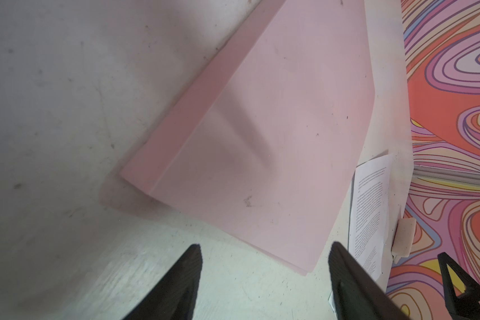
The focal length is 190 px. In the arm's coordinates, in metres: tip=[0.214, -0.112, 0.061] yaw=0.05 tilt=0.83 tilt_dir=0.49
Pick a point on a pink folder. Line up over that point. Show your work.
Pink folder: pixel (248, 157)
Going straight down, the gripper lands at: (222, 229)
Gap right in the picture ≈ 0.019 m
Gap up in the picture ≈ 0.040 m
Picture right, in the arm's axes = (cos(yaw), sin(yaw)) = (cos(0.05), sin(0.05)) = (0.999, 0.050)
Picture up, in the arm's axes = (-sin(yaw), cos(yaw)) = (-0.050, 0.999)
Move = gap right × picture right + gap up × picture up = 0.019 × (0.999, 0.050) + 0.040 × (-0.050, 0.999) = (0.017, 0.041) m
Goal = tip + move = (0.214, -0.112) + (0.017, 0.041) = (0.231, -0.071) m
Length of the move = √(0.017² + 0.041²) = 0.044 m
Lined up before moving (within 0.02 m)? 0.044 ≥ 0.02, so no
